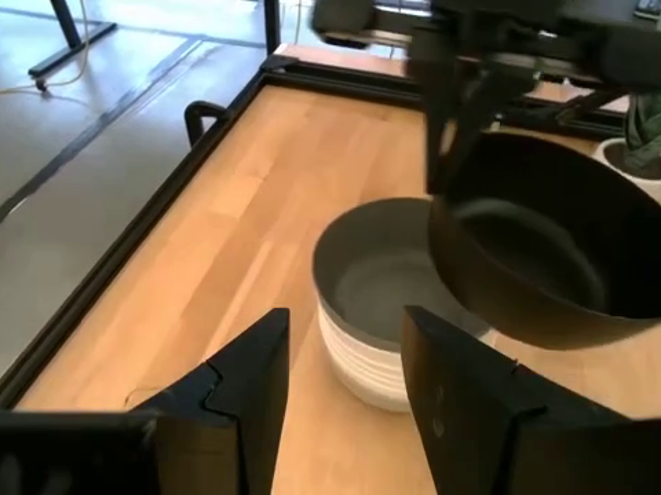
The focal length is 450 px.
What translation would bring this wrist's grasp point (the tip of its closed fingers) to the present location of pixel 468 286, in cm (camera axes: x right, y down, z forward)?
(7.8, 0.3, 16.0)

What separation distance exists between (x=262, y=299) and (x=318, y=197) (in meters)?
0.189

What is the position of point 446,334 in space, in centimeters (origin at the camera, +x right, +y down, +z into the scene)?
(2.3, 1.7, 8.9)

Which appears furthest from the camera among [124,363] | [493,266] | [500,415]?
[124,363]

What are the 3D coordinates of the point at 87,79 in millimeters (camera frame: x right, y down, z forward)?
(-1460, -1012, 2585)

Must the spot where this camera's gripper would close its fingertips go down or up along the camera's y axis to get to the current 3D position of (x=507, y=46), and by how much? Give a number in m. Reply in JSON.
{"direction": "up", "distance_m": 0.129}

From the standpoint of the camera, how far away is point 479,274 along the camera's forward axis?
256 mm

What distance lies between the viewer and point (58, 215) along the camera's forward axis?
1.816 meters

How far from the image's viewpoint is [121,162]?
206.5cm

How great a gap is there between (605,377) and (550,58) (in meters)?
0.350

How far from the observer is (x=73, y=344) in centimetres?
44.4

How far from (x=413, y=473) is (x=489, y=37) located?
13.21 inches

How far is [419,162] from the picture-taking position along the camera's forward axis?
68.2cm

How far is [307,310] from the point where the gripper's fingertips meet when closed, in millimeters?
385

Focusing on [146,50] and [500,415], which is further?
[146,50]

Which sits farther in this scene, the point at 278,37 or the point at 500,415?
the point at 278,37

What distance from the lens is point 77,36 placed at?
2.843 metres

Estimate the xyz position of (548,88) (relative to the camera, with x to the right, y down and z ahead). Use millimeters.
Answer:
(388, -284, 816)

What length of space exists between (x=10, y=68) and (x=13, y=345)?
2.121 meters

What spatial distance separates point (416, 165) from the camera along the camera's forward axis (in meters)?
0.679

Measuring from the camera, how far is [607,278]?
0.315 m

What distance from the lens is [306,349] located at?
456 mm

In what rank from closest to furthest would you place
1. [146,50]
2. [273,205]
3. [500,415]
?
[500,415]
[273,205]
[146,50]

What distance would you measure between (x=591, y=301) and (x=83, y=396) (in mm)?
436

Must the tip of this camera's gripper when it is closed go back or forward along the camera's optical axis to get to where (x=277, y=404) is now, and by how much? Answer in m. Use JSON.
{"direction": "back", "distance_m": 0.020}

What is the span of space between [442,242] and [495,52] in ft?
0.366
